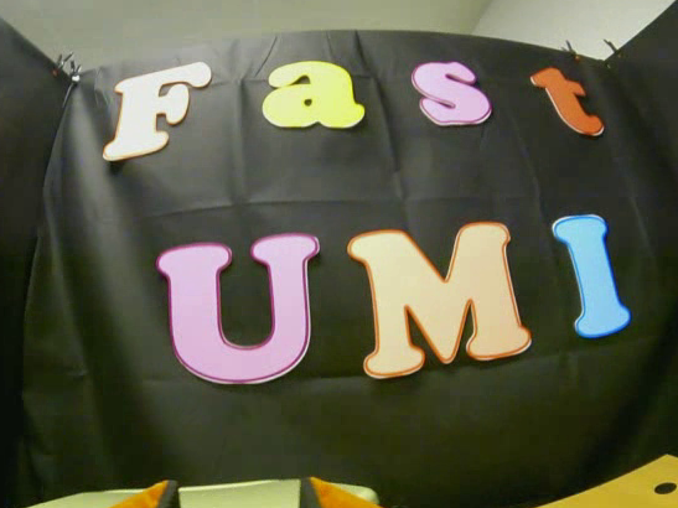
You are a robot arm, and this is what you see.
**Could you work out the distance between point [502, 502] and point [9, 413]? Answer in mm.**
About 1027mm

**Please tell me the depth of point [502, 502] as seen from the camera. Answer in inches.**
About 23.2in

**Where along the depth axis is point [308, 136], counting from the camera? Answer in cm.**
About 78.5cm

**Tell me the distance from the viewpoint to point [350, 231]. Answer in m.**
About 0.710m

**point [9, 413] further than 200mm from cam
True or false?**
True

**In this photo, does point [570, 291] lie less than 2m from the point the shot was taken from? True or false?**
True

